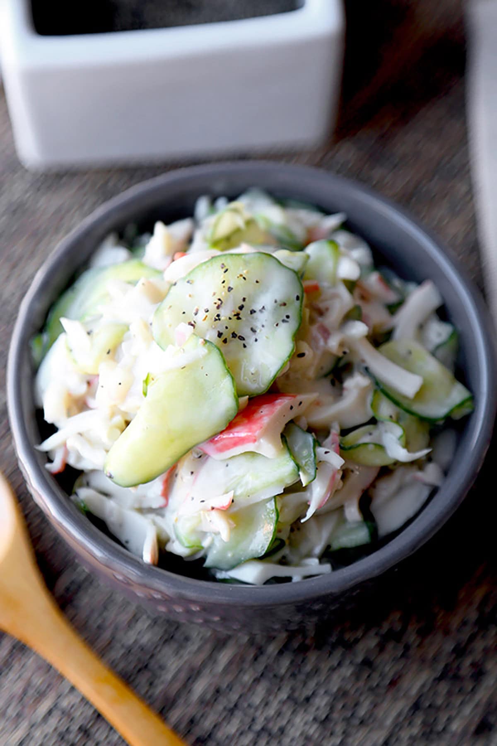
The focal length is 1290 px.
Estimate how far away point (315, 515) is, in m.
0.331
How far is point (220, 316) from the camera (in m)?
0.323
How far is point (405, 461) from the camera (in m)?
0.339
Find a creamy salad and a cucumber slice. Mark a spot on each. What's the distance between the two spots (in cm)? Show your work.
Creamy salad: pixel (248, 391), depth ≈ 31.6 cm
Cucumber slice: pixel (174, 415), depth ≈ 30.9 cm
Difference in the image plane ≈ 1.8 cm
Depth difference = 31.6 - 30.9 = 0.7 cm
Distance = √(difference in the image plane² + depth difference²) = √(1.8² + 0.7²) = 1.9 cm
